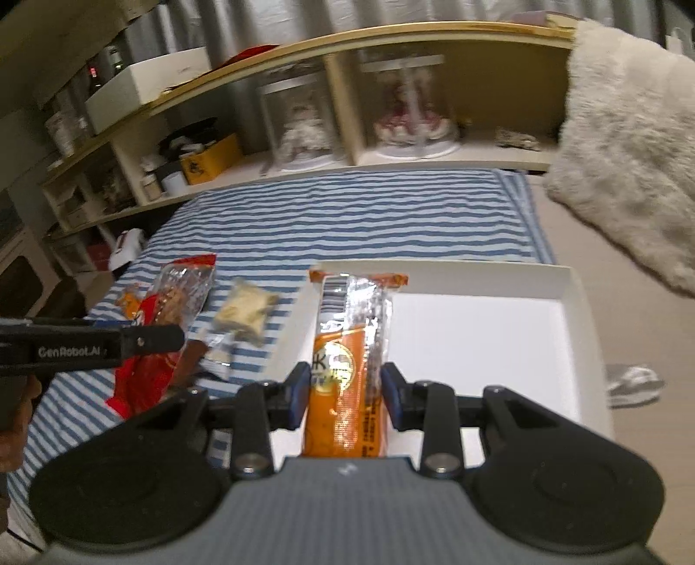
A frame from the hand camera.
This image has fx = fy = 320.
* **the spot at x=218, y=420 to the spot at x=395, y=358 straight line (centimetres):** 27
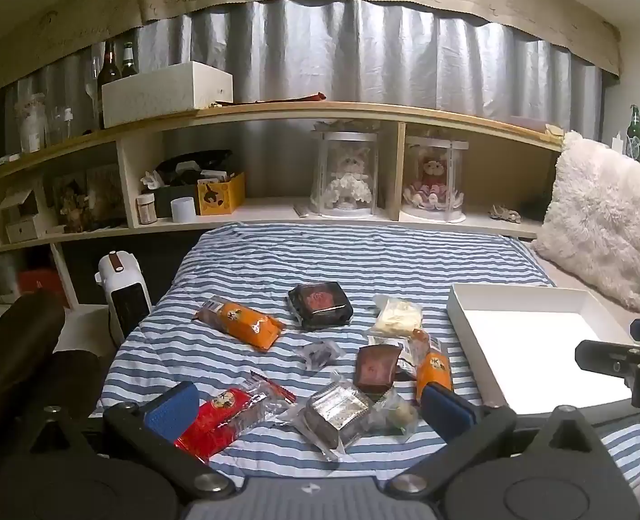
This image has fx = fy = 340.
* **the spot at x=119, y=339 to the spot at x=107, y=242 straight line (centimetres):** 34
